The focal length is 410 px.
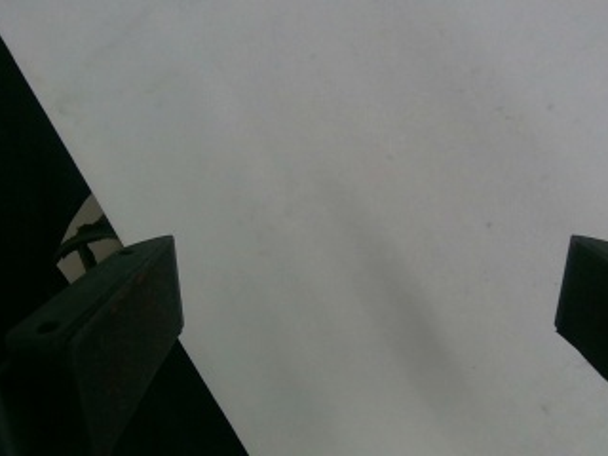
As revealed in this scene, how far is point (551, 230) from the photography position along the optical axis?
0.19 metres

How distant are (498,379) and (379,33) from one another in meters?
0.18

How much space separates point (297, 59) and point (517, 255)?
14.8cm

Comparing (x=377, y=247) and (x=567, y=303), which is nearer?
(x=567, y=303)

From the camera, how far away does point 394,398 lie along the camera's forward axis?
0.20 m

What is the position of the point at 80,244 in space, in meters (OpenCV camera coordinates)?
(-0.392, 0.028, 0.751)

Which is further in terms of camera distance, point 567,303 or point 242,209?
point 242,209

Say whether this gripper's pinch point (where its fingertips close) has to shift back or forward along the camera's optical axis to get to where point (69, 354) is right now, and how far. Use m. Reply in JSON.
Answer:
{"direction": "back", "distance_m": 0.051}

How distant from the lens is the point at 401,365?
0.20m

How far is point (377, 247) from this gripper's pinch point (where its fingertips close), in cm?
9.5

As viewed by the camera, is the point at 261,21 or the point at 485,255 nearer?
the point at 485,255

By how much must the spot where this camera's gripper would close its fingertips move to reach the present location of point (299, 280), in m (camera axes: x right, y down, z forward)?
(-0.018, 0.020, 0.098)

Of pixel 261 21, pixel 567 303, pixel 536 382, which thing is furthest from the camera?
pixel 261 21

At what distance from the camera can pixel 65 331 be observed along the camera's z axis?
63 mm

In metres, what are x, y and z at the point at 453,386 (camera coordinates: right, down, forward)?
(0.073, 0.077, 0.195)

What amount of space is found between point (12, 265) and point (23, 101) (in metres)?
0.15

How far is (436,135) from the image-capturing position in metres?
0.20

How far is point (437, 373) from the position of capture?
19.7 cm

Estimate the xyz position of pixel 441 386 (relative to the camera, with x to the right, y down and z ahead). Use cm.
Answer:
(6.7, 7.7, 19.6)

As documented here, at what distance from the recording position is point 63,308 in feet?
0.23

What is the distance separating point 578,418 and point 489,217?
0.340 ft

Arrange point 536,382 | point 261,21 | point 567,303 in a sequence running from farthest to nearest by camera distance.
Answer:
point 261,21, point 536,382, point 567,303

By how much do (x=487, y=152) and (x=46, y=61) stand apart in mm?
243

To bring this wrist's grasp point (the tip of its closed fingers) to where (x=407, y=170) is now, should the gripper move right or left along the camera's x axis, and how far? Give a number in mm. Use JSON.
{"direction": "right", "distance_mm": 36}

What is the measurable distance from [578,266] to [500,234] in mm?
115

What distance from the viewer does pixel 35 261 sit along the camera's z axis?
0.41m

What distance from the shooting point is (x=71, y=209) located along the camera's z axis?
0.42 metres
